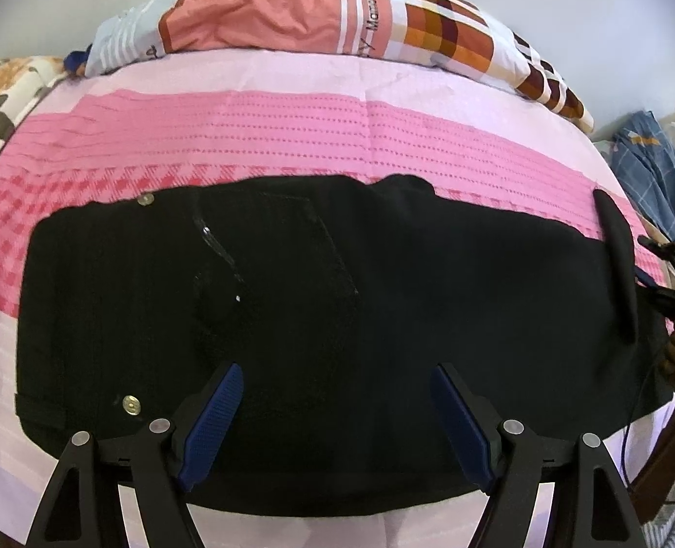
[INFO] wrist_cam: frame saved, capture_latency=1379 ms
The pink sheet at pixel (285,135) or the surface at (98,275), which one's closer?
The surface at (98,275)
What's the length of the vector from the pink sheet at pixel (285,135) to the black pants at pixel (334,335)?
20.1 centimeters
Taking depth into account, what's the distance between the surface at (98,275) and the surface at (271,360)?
11.3 centimeters
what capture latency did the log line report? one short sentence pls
The reported capture latency was 1379 ms.
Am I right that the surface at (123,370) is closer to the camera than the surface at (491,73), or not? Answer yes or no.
Yes
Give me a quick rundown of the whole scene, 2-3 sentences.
A dark garment is spread out on a bed covered with a pink and white patterned sheet, with a multicolored bundle of fabric along the far side. Two black gripper jaws with blue pads come in from the bottom edge. At the right edge there's part of another dark gripper and some blue checked cloth.
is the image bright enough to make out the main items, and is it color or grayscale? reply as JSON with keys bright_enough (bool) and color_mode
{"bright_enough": true, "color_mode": "color"}
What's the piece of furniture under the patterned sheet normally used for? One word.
Sleeping
